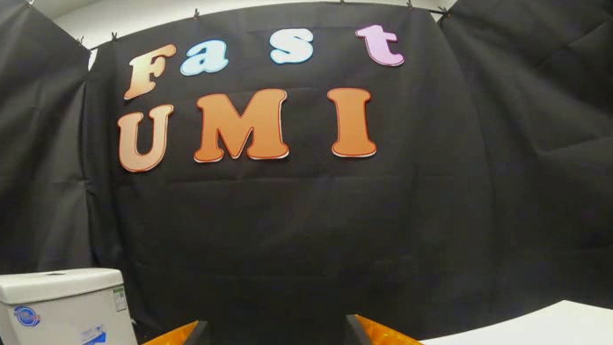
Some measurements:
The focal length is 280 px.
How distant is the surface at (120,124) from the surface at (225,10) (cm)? 101.1 cm
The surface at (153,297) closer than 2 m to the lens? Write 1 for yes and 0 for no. 1
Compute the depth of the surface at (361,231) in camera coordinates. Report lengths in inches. 41.2 in
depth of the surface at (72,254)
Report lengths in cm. 97.3 cm
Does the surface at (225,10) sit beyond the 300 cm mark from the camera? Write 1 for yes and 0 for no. 0
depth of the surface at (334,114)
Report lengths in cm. 115.5 cm
